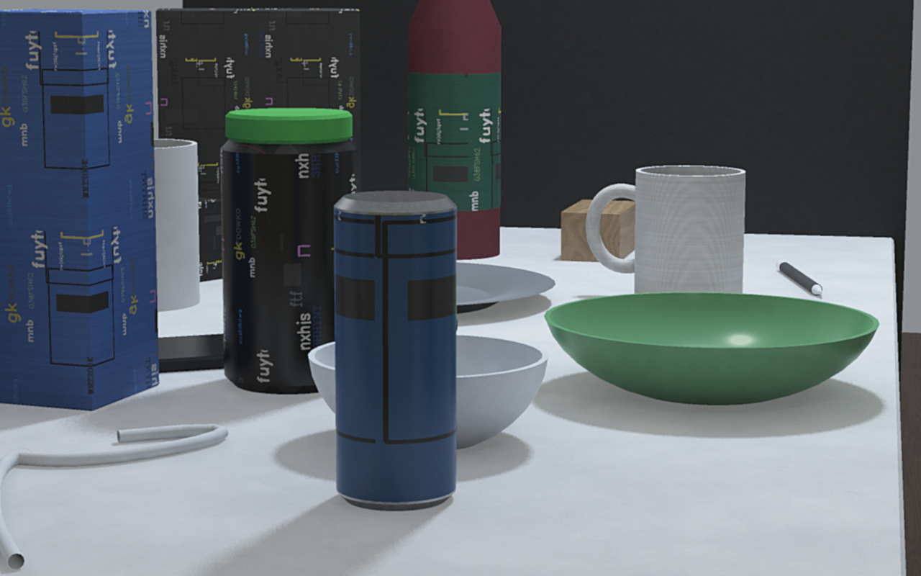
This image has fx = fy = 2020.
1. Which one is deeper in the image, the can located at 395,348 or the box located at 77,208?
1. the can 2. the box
2
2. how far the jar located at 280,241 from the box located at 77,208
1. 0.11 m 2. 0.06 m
1
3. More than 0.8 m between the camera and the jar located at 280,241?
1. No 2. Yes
2
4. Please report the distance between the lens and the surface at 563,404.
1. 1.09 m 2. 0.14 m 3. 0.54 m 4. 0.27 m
1
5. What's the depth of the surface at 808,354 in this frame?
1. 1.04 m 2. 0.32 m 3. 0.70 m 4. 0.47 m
1
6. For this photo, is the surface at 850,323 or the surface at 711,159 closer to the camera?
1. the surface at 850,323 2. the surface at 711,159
1
